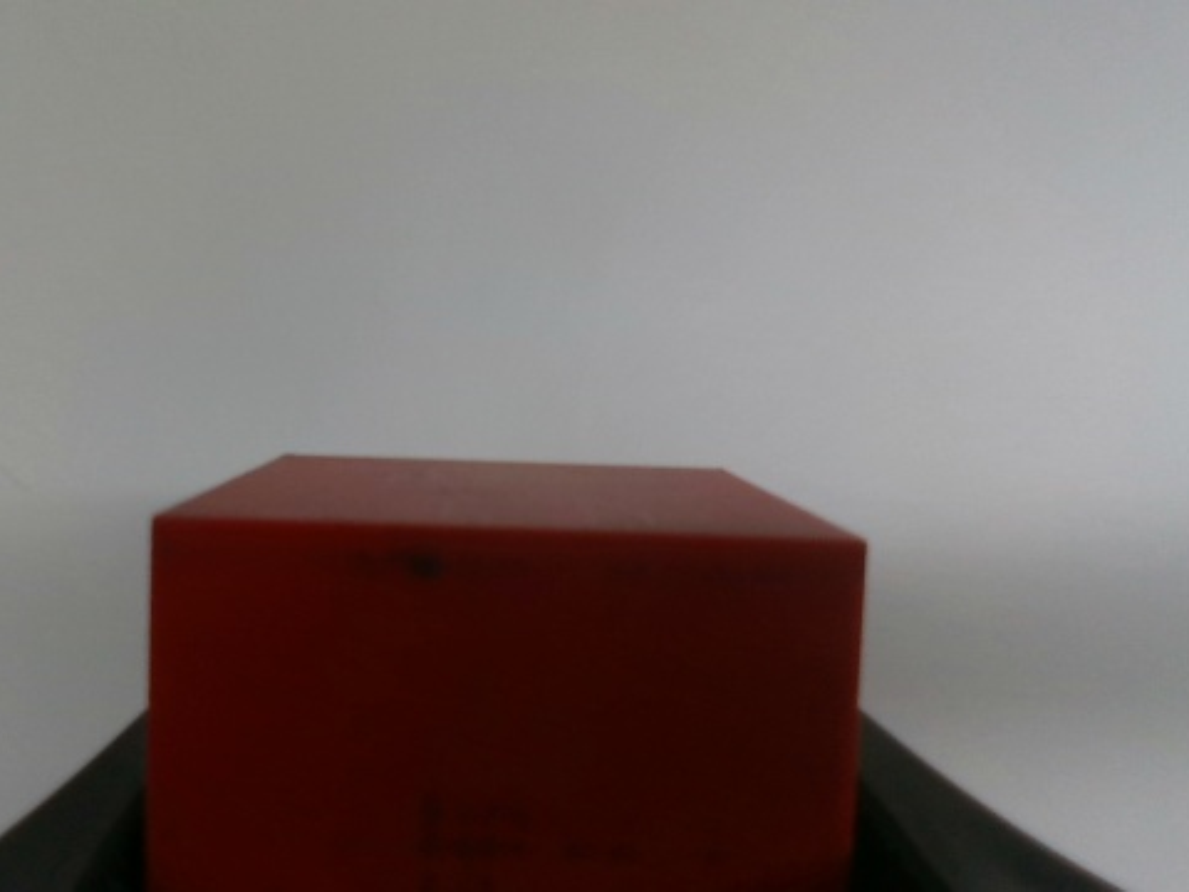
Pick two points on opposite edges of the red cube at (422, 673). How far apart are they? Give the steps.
Real span ≈ 5.2 cm
Edges: (149, 673), (855, 673)
Span in pixels = 855 − 149 = 706 px
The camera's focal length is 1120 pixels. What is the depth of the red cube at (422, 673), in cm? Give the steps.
Depth = focal length × real span ÷ span in pixels = 1120 × 5.2 ÷ 706 = 8.2 cm
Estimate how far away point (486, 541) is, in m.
0.08
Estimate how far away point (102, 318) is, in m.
0.18
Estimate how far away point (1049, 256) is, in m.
0.17
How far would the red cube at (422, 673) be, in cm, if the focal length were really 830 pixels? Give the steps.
Depth = focal length × real span ÷ span in pixels = 830 × 5.2 ÷ 706 = 6.1 cm
